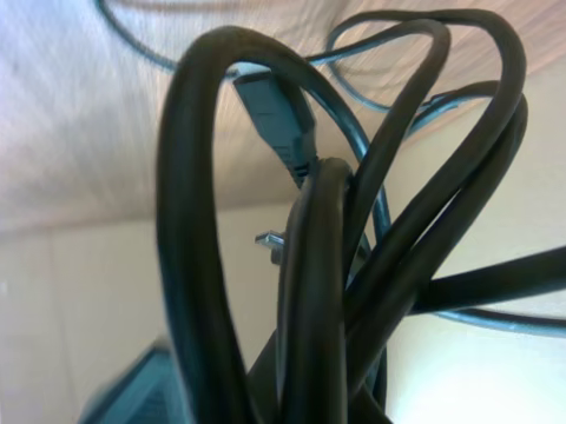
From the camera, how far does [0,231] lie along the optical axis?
79.6cm

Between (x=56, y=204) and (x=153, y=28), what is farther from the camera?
(x=56, y=204)

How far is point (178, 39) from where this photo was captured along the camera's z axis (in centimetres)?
25.0

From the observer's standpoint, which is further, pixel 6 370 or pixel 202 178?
pixel 6 370

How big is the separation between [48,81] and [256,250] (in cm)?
73.1

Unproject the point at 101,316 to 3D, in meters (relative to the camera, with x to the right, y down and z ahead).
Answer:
(-0.406, 0.235, 0.883)

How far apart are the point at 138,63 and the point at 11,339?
2.763ft

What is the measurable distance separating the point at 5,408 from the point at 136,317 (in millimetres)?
309

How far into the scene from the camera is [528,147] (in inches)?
16.03

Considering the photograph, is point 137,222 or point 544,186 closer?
point 544,186

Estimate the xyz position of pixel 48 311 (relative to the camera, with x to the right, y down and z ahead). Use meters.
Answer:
(-0.511, 0.219, 0.865)

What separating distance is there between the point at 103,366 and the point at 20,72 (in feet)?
2.584

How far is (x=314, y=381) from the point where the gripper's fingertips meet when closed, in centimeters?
3.8

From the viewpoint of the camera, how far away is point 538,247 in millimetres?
411

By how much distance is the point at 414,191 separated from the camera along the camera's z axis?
0.632 m

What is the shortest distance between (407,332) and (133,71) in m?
0.639

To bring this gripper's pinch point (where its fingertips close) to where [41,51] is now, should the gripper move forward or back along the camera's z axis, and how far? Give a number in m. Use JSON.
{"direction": "forward", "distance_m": 0.146}

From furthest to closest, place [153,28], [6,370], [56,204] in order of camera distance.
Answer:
1. [6,370]
2. [56,204]
3. [153,28]

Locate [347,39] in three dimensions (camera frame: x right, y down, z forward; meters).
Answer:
(0.048, -0.128, 0.280)

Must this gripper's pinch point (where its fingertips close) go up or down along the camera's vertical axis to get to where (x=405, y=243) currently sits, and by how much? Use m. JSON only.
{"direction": "up", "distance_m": 0.027}

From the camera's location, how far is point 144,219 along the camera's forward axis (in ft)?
3.018

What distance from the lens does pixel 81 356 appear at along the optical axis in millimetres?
869

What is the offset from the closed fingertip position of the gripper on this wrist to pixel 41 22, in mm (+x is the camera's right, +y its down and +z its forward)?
(-137, -138, 121)

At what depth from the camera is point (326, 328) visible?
63 millimetres

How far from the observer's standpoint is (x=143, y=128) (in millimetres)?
385

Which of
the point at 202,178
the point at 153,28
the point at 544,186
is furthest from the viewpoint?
the point at 544,186

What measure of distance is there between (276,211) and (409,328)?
45.2 cm
